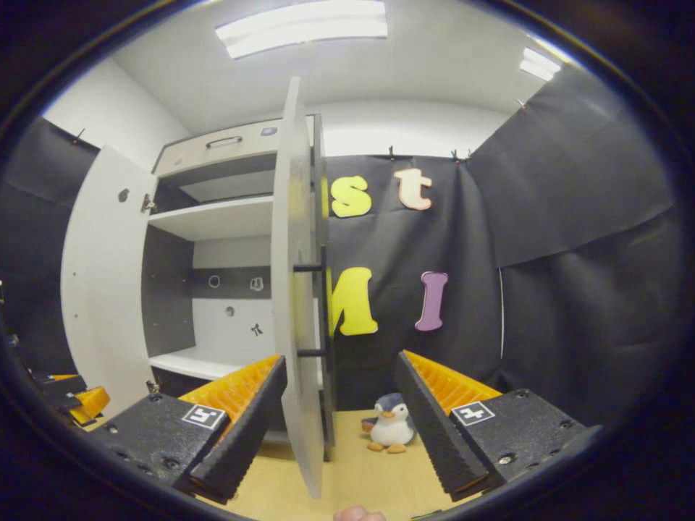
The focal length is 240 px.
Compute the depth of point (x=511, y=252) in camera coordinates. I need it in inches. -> 31.7 in from the camera.
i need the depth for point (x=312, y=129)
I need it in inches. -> 20.0 in.
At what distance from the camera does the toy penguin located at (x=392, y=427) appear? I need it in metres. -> Its depth is about 0.497 m.
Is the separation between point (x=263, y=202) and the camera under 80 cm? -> yes
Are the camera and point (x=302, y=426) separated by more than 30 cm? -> no
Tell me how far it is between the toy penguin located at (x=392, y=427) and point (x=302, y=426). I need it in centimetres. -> Best guess: 51.4 cm.
